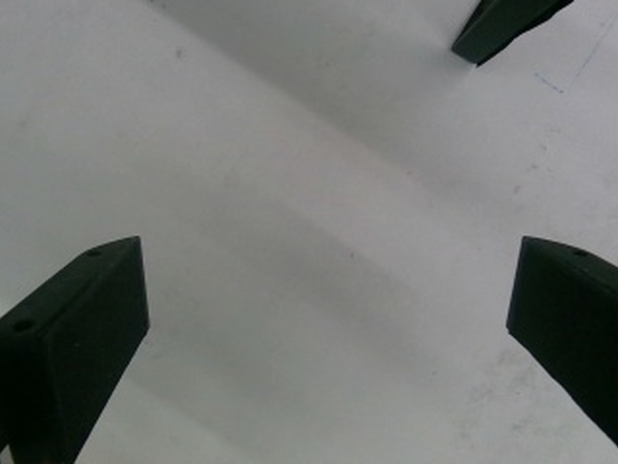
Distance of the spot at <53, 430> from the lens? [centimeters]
about 6.1 centimeters
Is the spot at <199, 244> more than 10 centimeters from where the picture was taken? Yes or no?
yes
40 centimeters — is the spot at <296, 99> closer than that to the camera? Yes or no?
yes
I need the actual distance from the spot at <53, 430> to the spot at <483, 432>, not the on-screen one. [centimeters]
about 17.8 centimeters
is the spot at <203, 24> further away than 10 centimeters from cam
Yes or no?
yes
